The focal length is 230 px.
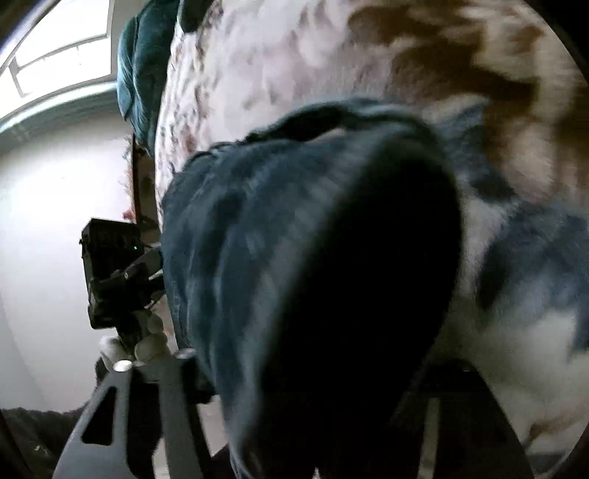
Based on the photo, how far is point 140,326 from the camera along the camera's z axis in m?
0.20

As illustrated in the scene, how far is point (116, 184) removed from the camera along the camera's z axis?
5.657 feet

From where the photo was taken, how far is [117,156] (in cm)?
165.6

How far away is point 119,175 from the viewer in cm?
172.1

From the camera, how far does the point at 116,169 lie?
5.531ft

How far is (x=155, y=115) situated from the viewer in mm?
811

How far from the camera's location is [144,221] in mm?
1994
